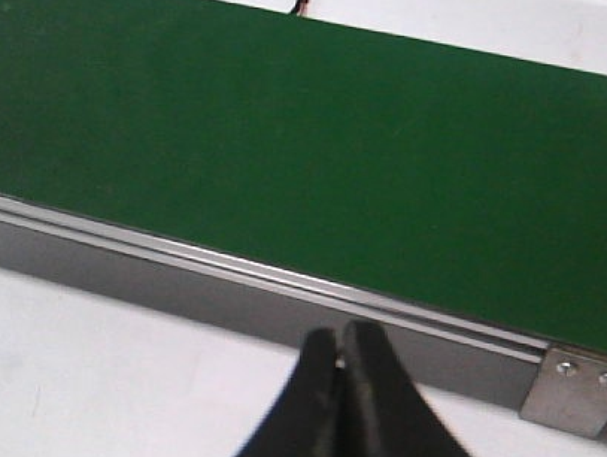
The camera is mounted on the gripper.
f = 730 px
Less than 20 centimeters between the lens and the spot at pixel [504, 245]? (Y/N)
N
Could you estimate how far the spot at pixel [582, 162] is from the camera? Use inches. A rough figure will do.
approx. 13 inches
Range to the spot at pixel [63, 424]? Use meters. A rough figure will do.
approx. 0.34 meters
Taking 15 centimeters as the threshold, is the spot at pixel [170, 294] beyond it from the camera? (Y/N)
Y
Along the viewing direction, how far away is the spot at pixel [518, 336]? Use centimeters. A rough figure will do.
approx. 28 centimeters
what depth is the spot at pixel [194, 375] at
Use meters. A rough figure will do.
approx. 0.35 meters
